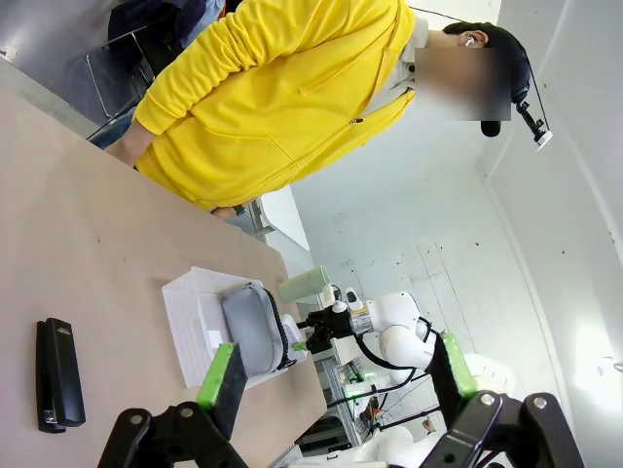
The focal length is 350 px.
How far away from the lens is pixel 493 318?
8.230 ft

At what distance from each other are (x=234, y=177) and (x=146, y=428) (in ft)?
2.29

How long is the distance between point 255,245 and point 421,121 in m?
1.98

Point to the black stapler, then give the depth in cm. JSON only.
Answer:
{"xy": [58, 375], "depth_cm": 25.7}

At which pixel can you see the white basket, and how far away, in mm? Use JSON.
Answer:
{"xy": [190, 322], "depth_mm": 525}

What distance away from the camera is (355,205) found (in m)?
3.21

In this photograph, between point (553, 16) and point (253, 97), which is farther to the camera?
point (553, 16)

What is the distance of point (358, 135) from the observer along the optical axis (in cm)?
76.2

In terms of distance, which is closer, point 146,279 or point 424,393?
point 146,279

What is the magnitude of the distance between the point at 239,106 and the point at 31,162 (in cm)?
39.8

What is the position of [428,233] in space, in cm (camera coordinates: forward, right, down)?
(291.9, 100.6, -4.9)

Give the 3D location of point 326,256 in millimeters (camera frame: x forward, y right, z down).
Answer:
(3081, 131, 154)

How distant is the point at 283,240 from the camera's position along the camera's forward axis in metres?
1.66

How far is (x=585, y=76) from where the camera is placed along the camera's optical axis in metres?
1.46

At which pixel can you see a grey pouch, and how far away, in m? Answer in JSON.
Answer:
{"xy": [249, 328], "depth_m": 0.709}

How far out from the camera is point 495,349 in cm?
242.1

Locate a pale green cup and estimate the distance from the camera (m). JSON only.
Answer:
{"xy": [305, 285], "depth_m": 1.115}

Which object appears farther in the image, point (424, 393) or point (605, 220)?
point (424, 393)

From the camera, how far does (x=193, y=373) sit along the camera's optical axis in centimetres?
50.9

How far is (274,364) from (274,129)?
0.47m

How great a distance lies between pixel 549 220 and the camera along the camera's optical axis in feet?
7.34
